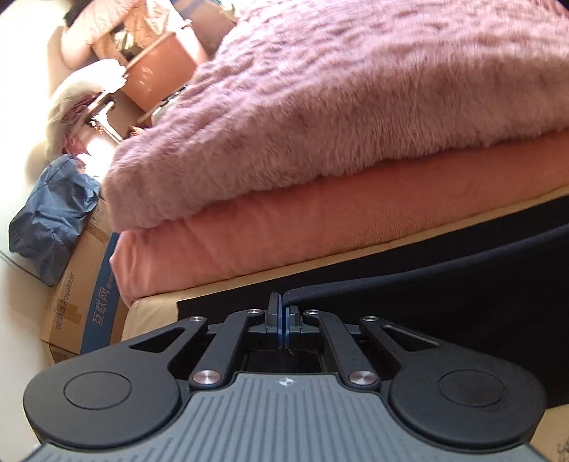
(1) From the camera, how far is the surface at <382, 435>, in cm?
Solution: 3.9 cm
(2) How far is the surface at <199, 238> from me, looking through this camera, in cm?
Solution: 32.4 cm
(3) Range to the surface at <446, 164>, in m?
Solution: 0.223 m
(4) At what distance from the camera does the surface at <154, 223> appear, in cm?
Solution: 33.7 cm
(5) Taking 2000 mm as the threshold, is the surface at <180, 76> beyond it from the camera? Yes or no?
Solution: no
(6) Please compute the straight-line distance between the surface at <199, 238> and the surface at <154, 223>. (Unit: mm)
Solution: 76 mm
